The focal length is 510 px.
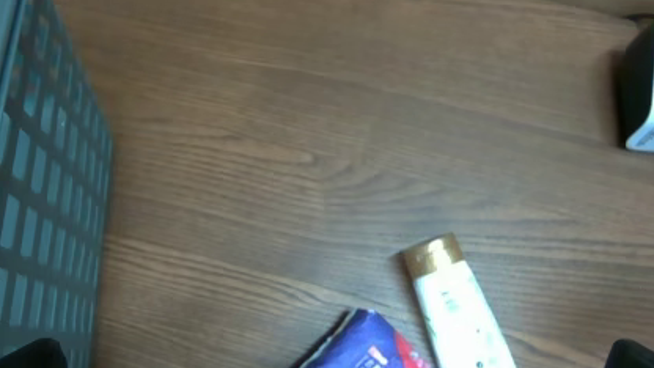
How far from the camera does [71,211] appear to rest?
14.07 inches

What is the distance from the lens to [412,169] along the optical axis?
50.7 cm

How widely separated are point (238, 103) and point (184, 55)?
0.259 feet

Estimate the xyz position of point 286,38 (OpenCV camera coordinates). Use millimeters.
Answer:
(-43, -155, 547)

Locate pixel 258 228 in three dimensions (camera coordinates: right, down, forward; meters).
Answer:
(-0.064, 0.042, 0.479)

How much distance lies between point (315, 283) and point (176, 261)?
128mm

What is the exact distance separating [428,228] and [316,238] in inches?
4.22

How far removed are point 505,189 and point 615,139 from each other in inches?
5.43

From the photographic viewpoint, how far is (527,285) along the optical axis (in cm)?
47.7

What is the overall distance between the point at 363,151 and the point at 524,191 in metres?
0.164

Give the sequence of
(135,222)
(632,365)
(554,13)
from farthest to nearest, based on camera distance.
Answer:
(554,13) > (135,222) > (632,365)

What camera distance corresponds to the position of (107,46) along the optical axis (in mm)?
531

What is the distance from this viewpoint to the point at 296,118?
51.7 centimetres

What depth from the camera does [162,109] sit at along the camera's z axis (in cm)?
51.2

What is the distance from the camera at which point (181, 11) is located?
55.0 centimetres

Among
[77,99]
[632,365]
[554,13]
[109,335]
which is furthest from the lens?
[554,13]

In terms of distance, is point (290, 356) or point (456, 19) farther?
point (456, 19)

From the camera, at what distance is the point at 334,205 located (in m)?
0.491

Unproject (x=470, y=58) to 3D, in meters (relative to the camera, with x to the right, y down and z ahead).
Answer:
(0.155, -0.135, 0.553)

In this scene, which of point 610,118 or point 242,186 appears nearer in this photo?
point 242,186

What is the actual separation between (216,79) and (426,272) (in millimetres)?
285

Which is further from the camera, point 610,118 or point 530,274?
point 610,118

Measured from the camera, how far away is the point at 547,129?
531 millimetres
